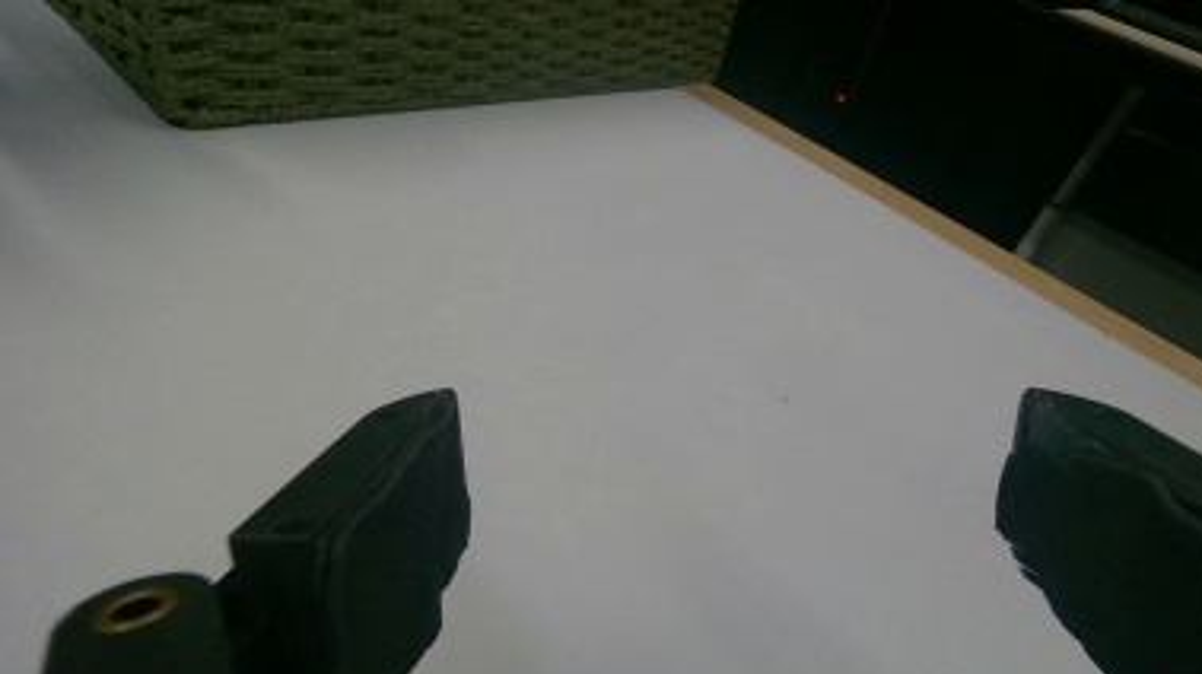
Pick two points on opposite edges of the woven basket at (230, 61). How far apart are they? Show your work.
True size ≈ 37.3 cm
Opposite edges: (112, 63), (717, 63)
Size in pixels = 717 − 112 = 605 px
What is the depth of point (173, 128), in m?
0.295
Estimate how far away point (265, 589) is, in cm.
6.2
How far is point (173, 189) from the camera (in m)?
0.263
